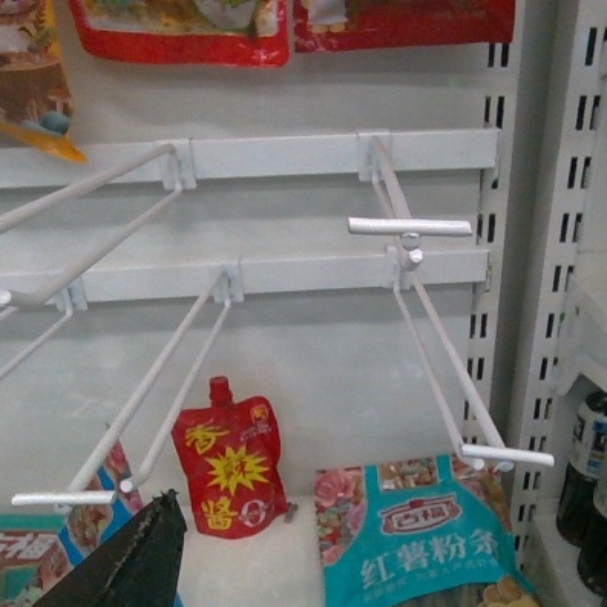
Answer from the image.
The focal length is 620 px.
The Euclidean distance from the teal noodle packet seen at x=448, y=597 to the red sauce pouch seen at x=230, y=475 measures 0.235 metres.
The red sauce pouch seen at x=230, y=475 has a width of 0.093 metres.
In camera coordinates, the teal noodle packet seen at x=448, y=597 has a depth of 0.494 metres.
